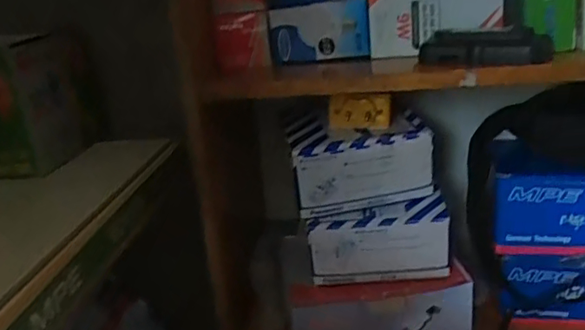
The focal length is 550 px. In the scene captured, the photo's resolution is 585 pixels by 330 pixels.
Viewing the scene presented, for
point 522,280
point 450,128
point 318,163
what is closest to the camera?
point 318,163

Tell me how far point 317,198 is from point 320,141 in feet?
0.18

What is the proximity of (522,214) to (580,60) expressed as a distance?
160 mm

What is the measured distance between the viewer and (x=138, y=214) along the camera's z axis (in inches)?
26.03

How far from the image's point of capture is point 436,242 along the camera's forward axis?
0.54 m

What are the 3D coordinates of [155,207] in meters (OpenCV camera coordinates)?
(-0.163, 0.051, 0.651)

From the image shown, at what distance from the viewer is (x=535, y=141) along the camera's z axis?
0.66m

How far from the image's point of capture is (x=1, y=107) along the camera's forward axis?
1.932 ft

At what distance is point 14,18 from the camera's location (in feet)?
2.26

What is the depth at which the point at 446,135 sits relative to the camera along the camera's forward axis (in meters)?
0.66

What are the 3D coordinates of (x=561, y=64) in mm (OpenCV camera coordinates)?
(234, -87, 477)

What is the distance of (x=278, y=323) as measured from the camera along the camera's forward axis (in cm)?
63.2

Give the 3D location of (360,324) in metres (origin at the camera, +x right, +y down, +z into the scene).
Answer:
(0.066, 0.155, 0.532)

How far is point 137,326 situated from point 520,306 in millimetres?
467

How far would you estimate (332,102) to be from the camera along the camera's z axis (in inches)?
21.27

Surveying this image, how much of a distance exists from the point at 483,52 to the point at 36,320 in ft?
1.39

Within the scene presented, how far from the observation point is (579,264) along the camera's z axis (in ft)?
1.84

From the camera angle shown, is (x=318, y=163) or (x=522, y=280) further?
(x=522, y=280)

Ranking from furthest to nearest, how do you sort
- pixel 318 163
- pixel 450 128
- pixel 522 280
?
pixel 450 128 > pixel 522 280 > pixel 318 163

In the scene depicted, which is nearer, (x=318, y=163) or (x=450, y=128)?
(x=318, y=163)

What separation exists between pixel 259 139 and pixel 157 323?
293 mm

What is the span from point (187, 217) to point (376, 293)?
0.792ft
